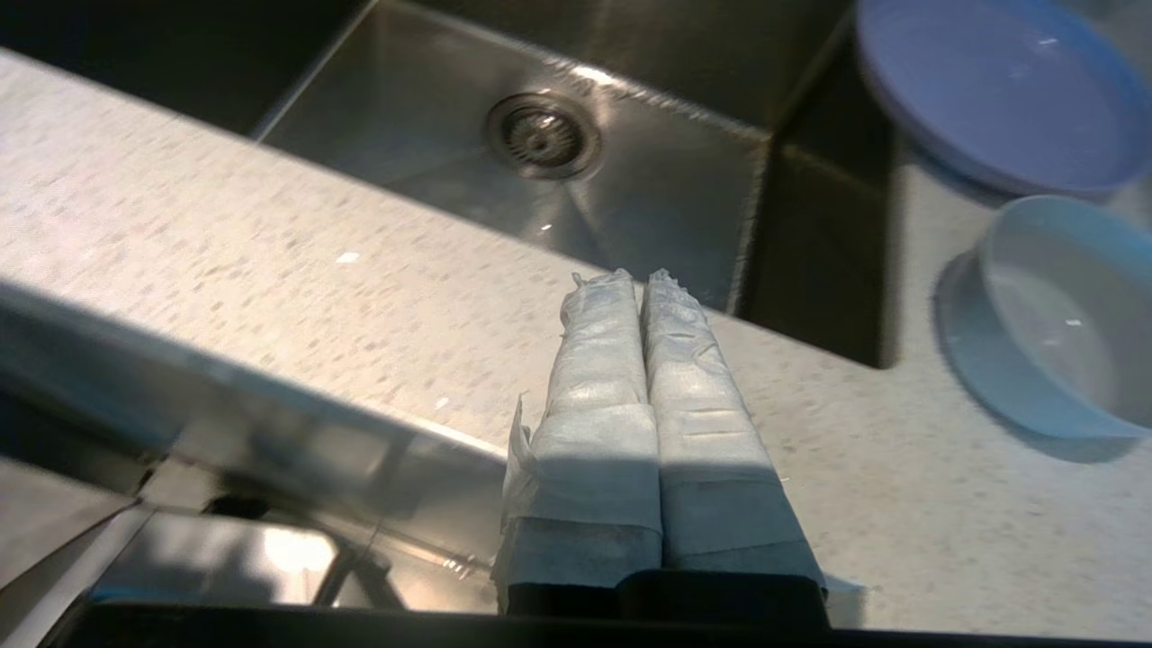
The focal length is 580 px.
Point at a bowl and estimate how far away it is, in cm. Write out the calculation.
Location: (1046, 291)
Edges: (1043, 196), (1043, 434)
Apparent span = 434 − 196 = 238 px
Actual span ≈ 11.7 cm
Depth = focal length × actual span ÷ apparent span = 580 × 11.7 ÷ 238 = 28.5 cm
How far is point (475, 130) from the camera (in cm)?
59.5
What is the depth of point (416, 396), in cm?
23.2
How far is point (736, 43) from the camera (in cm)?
58.1
